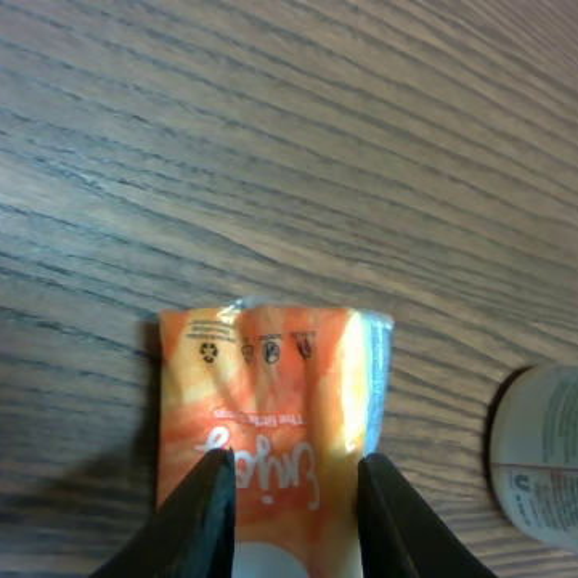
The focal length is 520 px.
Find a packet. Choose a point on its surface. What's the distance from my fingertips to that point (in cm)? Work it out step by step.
Where the fingertips would meet: at (301, 478), depth: about 9.5 cm
Packet: at (276, 368), depth: about 10.1 cm
Ahead = object depth - fingertip depth = 10.1 - 9.5 = 0.6 cm
Right of the fingertips: about -0.5 cm
Down from the fingertips: about -1.9 cm
Straight-line distance = sqrt(ahead^2 + right^2 + down^2) = sqrt(0.6^2 + (-0.5)^2 + (-1.9)^2) = 2.1 cm
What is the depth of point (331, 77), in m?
0.17
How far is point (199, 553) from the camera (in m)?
0.07
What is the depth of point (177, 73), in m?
0.14
